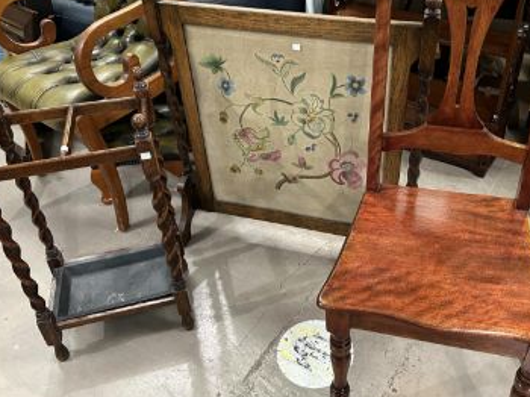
(1) I'm trying to tell which is farther from the camera, the spot at pixel (361,244) or the spot at pixel (23,96).
Solution: The spot at pixel (23,96)
(2) I'm trying to tell which is farther from the camera, the leather seat cushion at (62,73) or the black metal drip tray at (111,282).
Solution: The leather seat cushion
(3) I'm trying to tell which is farther from the camera, the spot at pixel (424,288) or the spot at pixel (326,202).
Solution: The spot at pixel (326,202)
